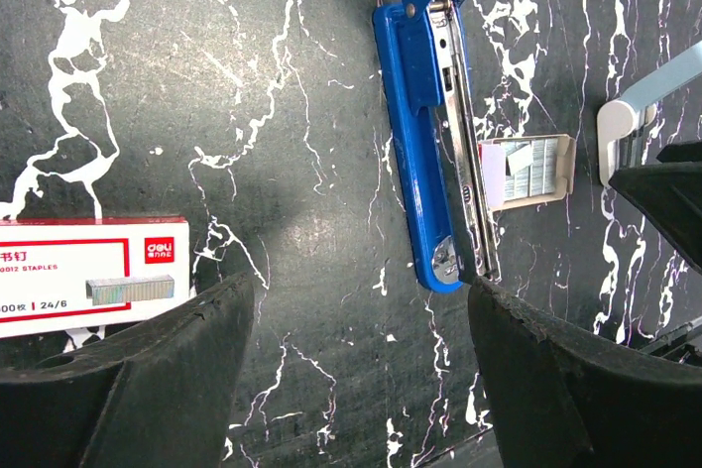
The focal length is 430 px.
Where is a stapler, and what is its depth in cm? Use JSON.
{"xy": [418, 34], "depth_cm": 18.5}
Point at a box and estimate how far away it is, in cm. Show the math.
Location: (51, 275)
Opposite edges: (70, 220), (72, 327)
Apparent span = √((72 − 70)² + (327 − 220)²) = 107 px
True span ≈ 3.7 cm
Depth = focal length × true span / apparent span = 430 × 3.7 / 107 = 14.9 cm
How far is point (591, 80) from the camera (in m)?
0.285
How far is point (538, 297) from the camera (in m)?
0.305
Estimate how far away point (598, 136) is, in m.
0.299
